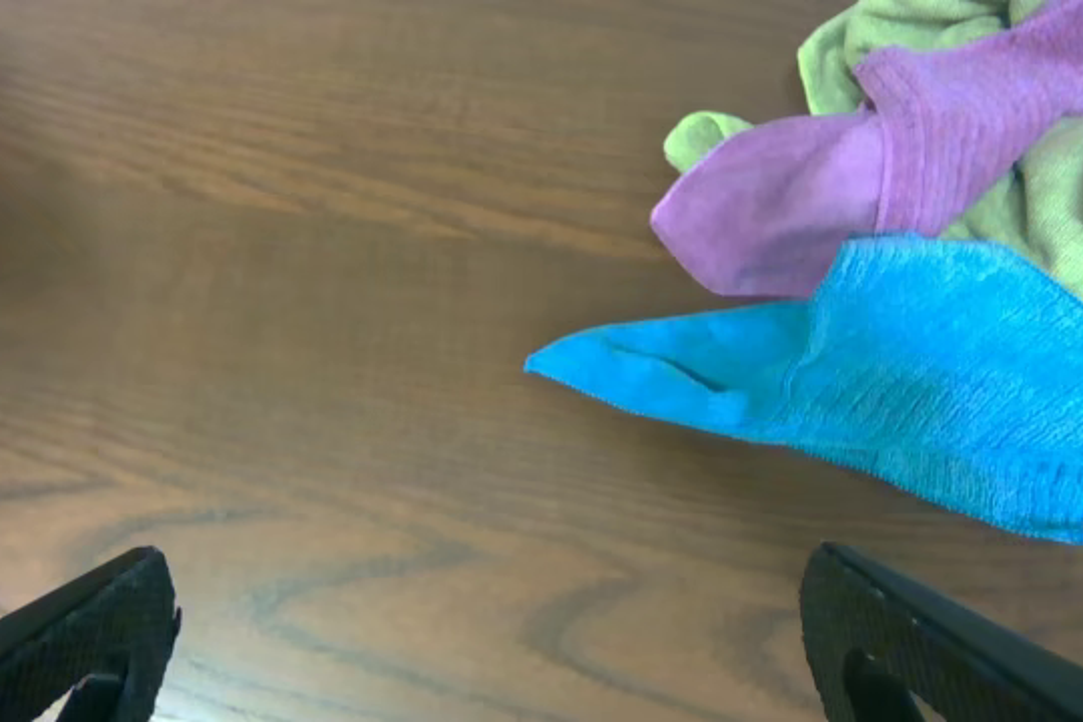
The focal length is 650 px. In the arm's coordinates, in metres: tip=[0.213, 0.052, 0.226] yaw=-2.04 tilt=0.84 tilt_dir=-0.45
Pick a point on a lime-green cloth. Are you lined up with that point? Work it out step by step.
Lime-green cloth: at (1051, 211)
Where the gripper would land if lowered straight down: (486, 629)
Gap right in the picture ≈ 0.289 m
Gap up in the picture ≈ 0.199 m
Picture right, in the arm's axes = (cos(yaw), sin(yaw)) = (cos(-2.04), sin(-2.04)) = (-0.452, -0.892)
Picture up, in the arm's axes = (-sin(yaw), cos(yaw)) = (0.892, -0.452)
Move = gap right * picture right + gap up * picture up = 0.289 * (-0.452, -0.892) + 0.199 * (0.892, -0.452) = (0.047, -0.348) m
Goal = tip + move = (0.213, 0.052) + (0.047, -0.348) = (0.260, -0.296) m
Length of the move = sqrt(0.047^2 + (-0.348)^2) = 0.351 m
Lined up (within 0.02 m)? 0.351 >= 0.02, so no
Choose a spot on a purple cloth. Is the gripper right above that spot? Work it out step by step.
Purple cloth: at (811, 181)
Where the gripper would land if lowered straight down: (486, 629)
Gap right in the picture ≈ 0.173 m
Gap up in the picture ≈ 0.221 m
Picture right, in the arm's axes = (cos(yaw), sin(yaw)) = (cos(-2.04), sin(-2.04)) = (-0.452, -0.892)
Picture up, in the arm's axes = (-sin(yaw), cos(yaw)) = (0.892, -0.452)
Move = gap right * picture right + gap up * picture up = 0.173 * (-0.452, -0.892) + 0.221 * (0.892, -0.452) = (0.119, -0.254) m
Goal = tip + move = (0.213, 0.052) + (0.119, -0.254) = (0.332, -0.202) m
Length of the move = sqrt(0.119^2 + (-0.254)^2) = 0.280 m
Lined up (within 0.02 m)? 0.280 >= 0.02, so no
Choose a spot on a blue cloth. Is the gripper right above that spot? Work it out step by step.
Blue cloth: at (935, 374)
Where the gripper would land if lowered straight down: (486, 629)
Gap right in the picture ≈ 0.232 m
Gap up in the picture ≈ 0.123 m
Picture right, in the arm's axes = (cos(yaw), sin(yaw)) = (cos(-2.04), sin(-2.04)) = (-0.452, -0.892)
Picture up, in the arm's axes = (-sin(yaw), cos(yaw)) = (0.892, -0.452)
Move = gap right * picture right + gap up * picture up = 0.232 * (-0.452, -0.892) + 0.123 * (0.892, -0.452) = (0.005, -0.263) m
Goal = tip + move = (0.213, 0.052) + (0.005, -0.263) = (0.218, -0.211) m
Length of the move = sqrt(0.005^2 + (-0.263)^2) = 0.263 m
Lined up (within 0.02 m)? 0.263 >= 0.02, so no
